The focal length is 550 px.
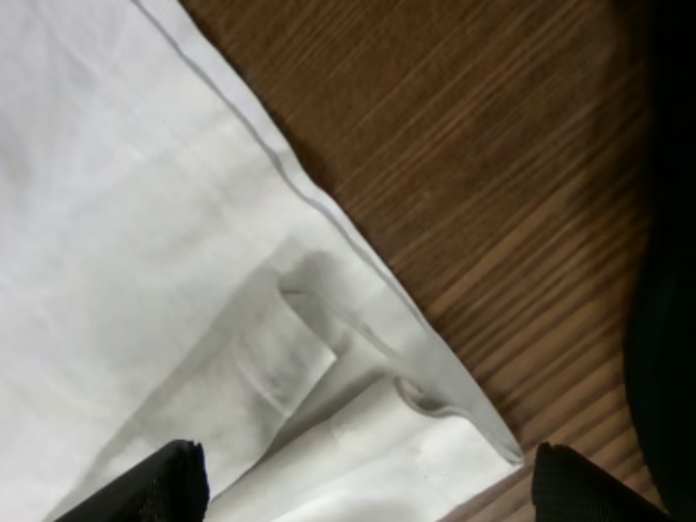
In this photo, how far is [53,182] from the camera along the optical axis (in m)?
0.188

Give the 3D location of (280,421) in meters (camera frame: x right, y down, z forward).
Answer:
(-0.024, 0.057, 0.194)

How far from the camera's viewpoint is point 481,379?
0.178 m

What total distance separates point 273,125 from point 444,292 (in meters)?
0.074

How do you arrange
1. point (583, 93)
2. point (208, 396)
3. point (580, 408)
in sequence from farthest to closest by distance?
1. point (208, 396)
2. point (580, 408)
3. point (583, 93)

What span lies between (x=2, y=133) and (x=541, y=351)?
7.56 inches

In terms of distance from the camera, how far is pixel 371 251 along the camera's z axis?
173 mm

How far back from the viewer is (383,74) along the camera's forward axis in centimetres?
16.0

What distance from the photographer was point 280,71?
165 mm

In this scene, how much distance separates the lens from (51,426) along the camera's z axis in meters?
0.214

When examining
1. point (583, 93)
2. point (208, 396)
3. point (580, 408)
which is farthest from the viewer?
point (208, 396)

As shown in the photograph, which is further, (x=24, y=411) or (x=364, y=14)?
(x=24, y=411)

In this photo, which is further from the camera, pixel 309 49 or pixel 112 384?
pixel 112 384

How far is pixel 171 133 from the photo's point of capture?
17.6cm

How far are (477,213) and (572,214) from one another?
0.091 ft

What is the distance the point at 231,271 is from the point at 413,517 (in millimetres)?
106

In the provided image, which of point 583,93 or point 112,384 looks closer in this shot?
point 583,93

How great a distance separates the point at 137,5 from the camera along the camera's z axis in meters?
0.168

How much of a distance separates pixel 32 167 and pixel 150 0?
7.0 centimetres

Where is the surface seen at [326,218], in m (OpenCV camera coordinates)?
(-0.007, -0.013, 0.173)

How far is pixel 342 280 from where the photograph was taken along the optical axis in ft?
0.582

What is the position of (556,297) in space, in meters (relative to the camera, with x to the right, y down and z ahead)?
(0.065, 0.011, 0.167)

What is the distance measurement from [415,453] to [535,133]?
11.0cm
